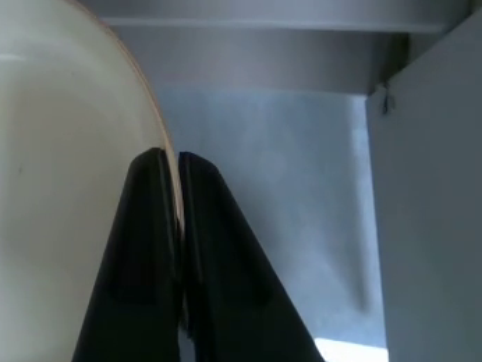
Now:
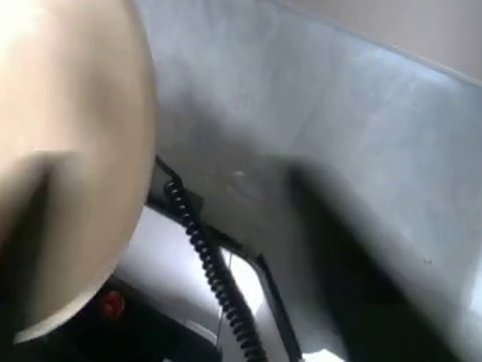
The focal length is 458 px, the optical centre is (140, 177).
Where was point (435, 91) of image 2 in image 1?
[274, 103]
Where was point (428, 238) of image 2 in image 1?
[316, 210]
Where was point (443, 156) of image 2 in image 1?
[300, 146]
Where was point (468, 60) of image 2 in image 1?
[267, 81]
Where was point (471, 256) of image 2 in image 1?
[351, 211]
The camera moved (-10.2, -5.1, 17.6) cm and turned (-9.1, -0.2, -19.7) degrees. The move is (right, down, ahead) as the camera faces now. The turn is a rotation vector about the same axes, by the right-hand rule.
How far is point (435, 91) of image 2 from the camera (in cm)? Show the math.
In image 1: (274, 103)
Lens distortion: small
With the camera's turn undone = (274, 103) rotated by (9.1, 0.2, 19.7) degrees = (310, 80)
Parallax in x = 310 − 435 = -125 px
Pixels from centre = 310 − 140 = 170 px
Depth = (focal length × move right − pixels from centre × move ahead) / parallax = (458 × (-10.2) − 170 × 17.6) / (-125) = (-4671.6 − 2992) / (-125) = -7663.6 / (-125) = 61.3 cm
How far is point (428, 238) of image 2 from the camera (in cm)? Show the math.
In image 1: (316, 210)
Lens distortion: small
With the camera's turn undone = (316, 210) rotated by (9.1, 0.2, 19.7) degrees = (307, 196)
Parallax in x = 307 − 428 = -121 px
Pixels from centre = 307 − 140 = 167 px
Depth = (focal length × move right − pixels from centre × move ahead) / parallax = (458 × (-10.2) − 167 × 17.6) / (-121) = (-4671.6 − 2939.2) / (-121) = -7610.8 / (-121) = 62.9 cm
